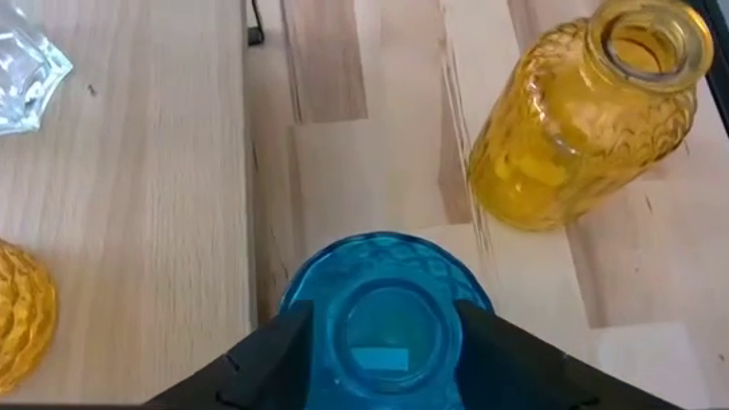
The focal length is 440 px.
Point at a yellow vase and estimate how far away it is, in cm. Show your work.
Pixel: (592, 113)
Edges: (540, 38), (635, 176)
Span in the image = sqrt((635 - 540)^2 + (176 - 38)^2) = 168 px
Real span ≈ 5.7 cm
Distance = focal length * real span / span in the image = 440 * 5.7 / 168 = 14.9 cm
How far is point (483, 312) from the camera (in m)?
0.097
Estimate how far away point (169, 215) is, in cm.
17.1
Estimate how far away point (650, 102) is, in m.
0.131
